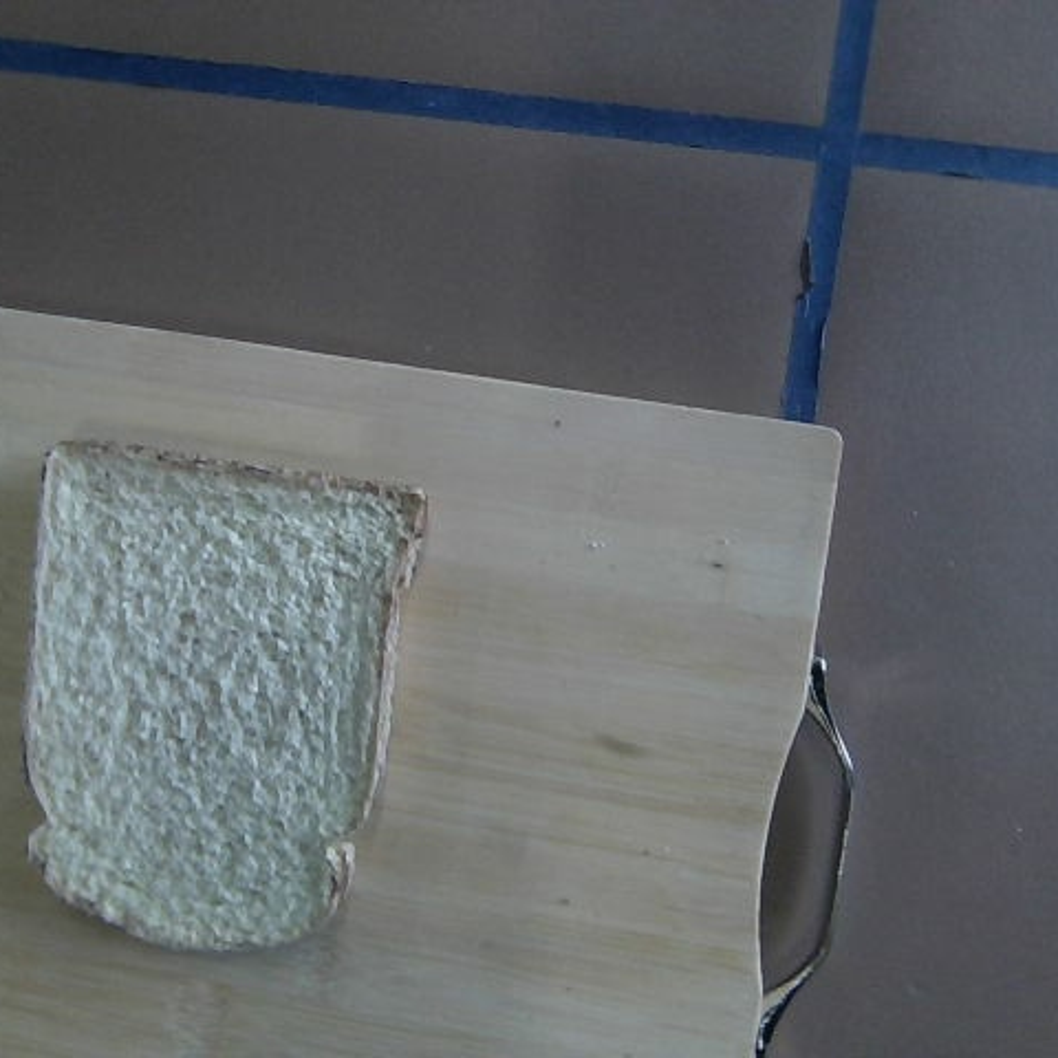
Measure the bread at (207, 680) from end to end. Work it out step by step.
True span ≈ 14.5 cm
Opposite edges: (169, 946), (238, 466)
Span in pixels = √((238 − 169)² + (946 − 466)²) = 485 px
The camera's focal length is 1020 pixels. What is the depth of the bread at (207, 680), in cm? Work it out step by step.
Depth = focal length × true span / span in pixels = 1020 × 14.5 / 485 = 30.5 cm
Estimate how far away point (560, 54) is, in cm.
31.5
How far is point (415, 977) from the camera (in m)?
0.30
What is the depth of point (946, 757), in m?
0.30
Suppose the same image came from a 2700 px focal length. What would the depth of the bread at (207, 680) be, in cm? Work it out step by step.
Depth = focal length × true span / span in pixels = 2700 × 14.5 / 485 = 80.7 cm
